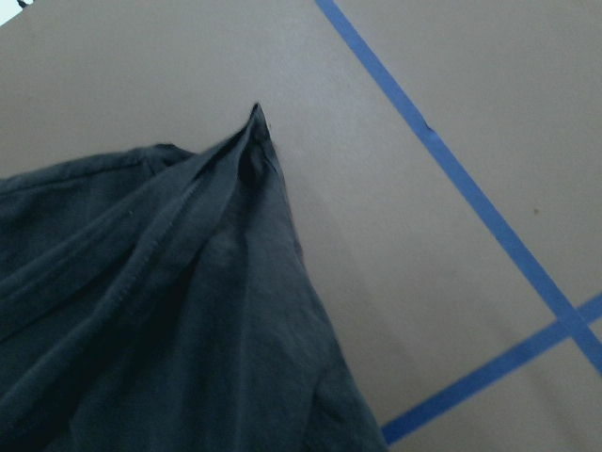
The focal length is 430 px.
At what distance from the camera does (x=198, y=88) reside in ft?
0.980

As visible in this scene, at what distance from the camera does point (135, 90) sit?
30.8cm

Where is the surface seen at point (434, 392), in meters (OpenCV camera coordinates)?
(0.069, 0.087, 0.227)

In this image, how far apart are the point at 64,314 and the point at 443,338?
0.219 meters

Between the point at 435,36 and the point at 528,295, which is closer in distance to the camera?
the point at 528,295

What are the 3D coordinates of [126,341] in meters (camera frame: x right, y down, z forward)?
(-0.098, 0.065, 0.244)

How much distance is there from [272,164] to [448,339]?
144 mm

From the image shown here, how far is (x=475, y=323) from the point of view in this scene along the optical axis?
0.230 meters

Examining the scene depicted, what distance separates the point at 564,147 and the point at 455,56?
0.084 metres

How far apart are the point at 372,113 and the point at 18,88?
267 millimetres

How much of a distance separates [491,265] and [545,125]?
0.087 meters

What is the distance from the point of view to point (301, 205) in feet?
0.867

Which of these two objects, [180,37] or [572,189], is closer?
[572,189]

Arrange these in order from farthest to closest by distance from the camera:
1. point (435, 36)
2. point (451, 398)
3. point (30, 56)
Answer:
point (30, 56)
point (435, 36)
point (451, 398)

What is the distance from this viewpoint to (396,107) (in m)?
0.268

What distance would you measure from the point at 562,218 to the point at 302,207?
0.144 metres

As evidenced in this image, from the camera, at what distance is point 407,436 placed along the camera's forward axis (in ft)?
0.735

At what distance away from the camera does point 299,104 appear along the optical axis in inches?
11.08

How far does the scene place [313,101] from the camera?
0.280 metres

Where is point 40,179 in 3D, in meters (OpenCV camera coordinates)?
(-0.179, -0.031, 0.298)

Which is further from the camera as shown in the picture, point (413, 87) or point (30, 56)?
point (30, 56)

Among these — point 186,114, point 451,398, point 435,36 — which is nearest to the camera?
point 451,398

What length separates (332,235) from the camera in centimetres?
25.6
